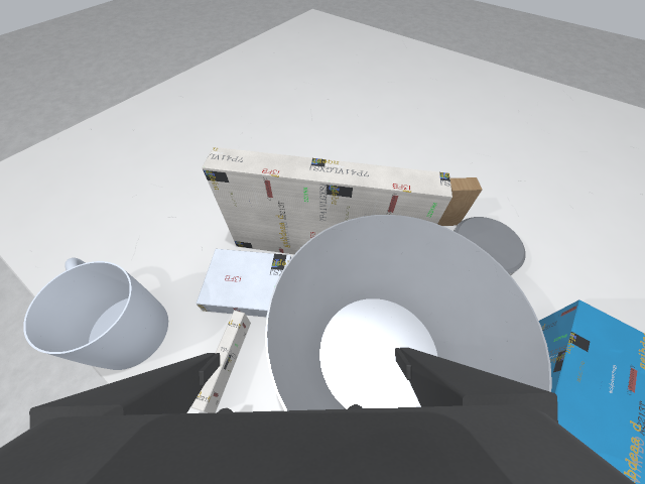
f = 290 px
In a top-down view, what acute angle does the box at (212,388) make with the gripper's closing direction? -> 74 deg
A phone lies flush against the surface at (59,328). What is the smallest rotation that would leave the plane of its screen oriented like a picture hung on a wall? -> 1 deg
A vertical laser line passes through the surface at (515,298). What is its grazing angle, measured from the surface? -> 13 deg
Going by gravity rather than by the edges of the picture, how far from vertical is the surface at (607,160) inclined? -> 90 deg
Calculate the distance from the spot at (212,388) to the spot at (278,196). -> 189 millimeters
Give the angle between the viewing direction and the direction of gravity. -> 34 deg
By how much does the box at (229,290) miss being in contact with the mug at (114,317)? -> 37 millimeters
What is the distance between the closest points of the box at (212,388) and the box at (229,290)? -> 7 millimeters
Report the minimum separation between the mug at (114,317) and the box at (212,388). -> 72 millimeters
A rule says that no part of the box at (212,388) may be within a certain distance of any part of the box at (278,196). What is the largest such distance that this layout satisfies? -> 96 millimeters
